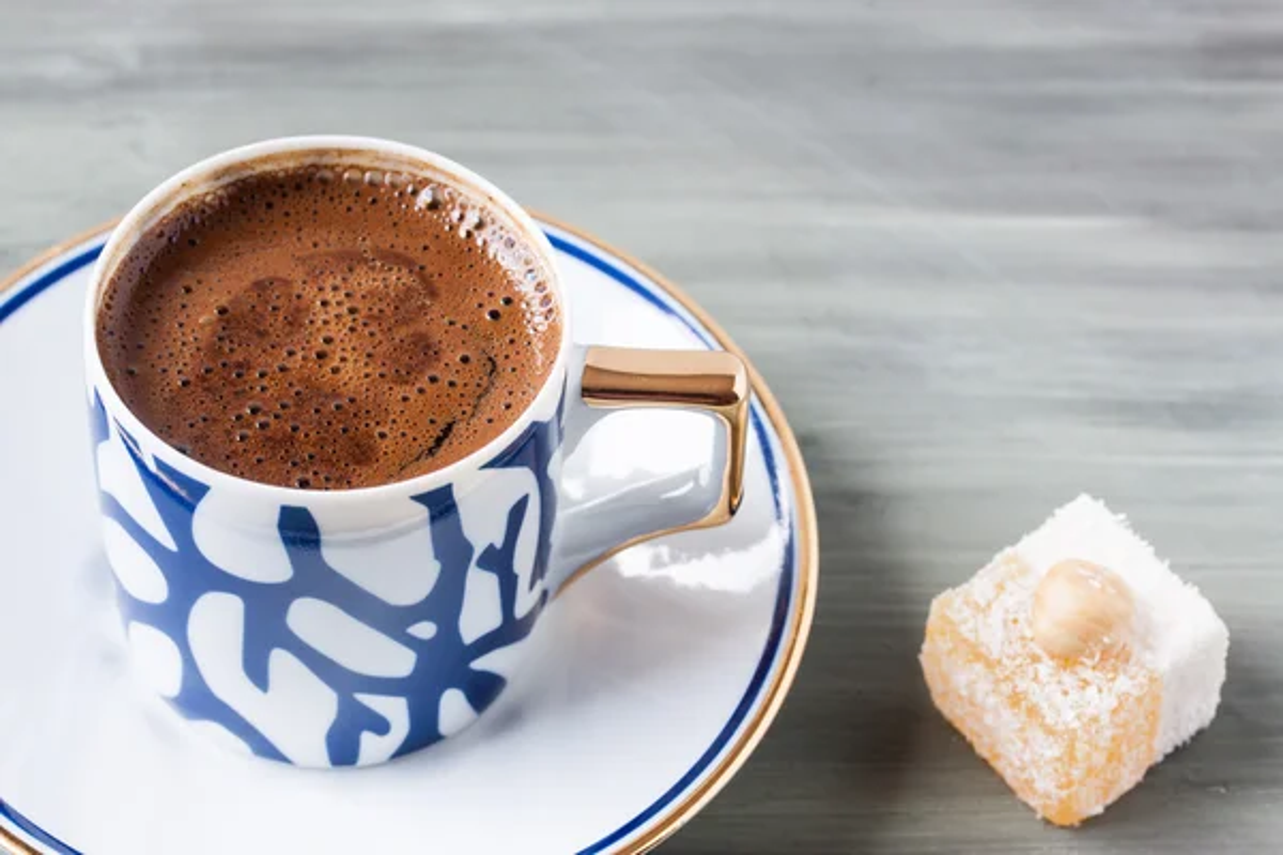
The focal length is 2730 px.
The cup rim at (238,169) has a width of 6.0 centimeters.
Judging from the image, the brown coffee is about 5.8 centimeters long.
The true width of the whole hazelnut on sweet is 1.3 centimeters.
